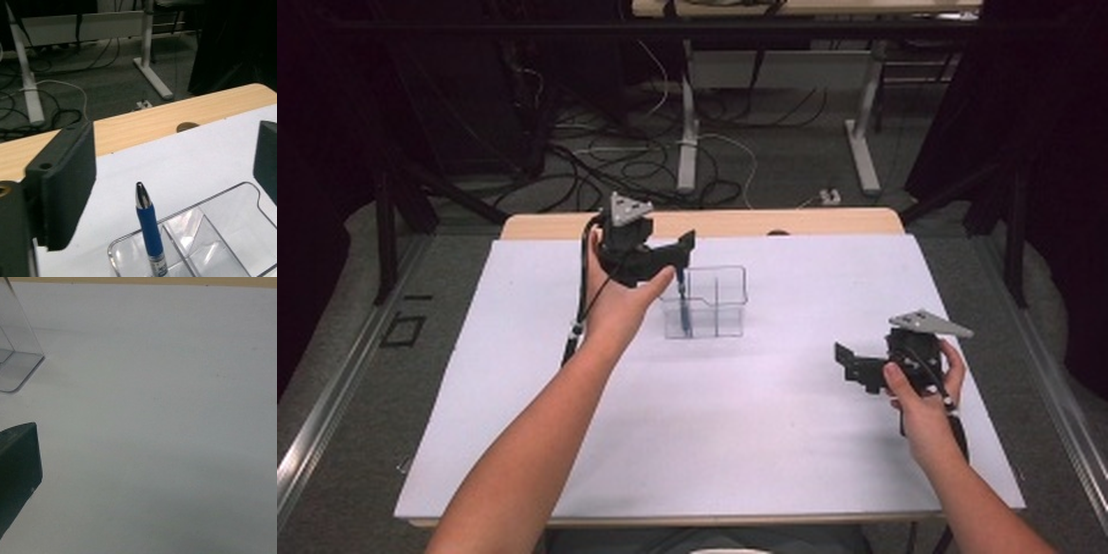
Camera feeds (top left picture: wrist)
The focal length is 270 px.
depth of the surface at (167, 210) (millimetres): 304
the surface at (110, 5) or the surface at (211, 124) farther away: surface at (110, 5)
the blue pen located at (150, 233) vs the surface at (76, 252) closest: blue pen located at (150, 233)
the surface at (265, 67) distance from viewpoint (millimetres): 1242
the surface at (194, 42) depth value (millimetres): 2236
